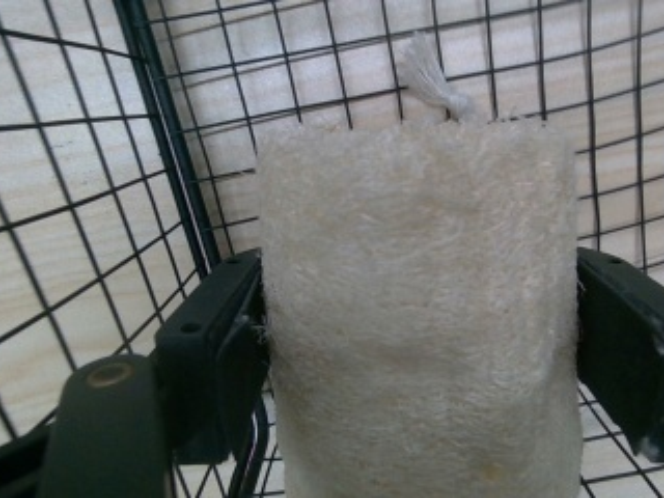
Q: What depth would a depth sensor at the camera report for point column 169, row 306? [millimeters] Number only.
A: 138
Q: point column 223, row 181 further than 280 mm from cam
A: Nope
Q: Can you see a corner post?
A: Yep
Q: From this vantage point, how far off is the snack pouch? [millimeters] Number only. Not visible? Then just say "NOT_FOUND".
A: NOT_FOUND
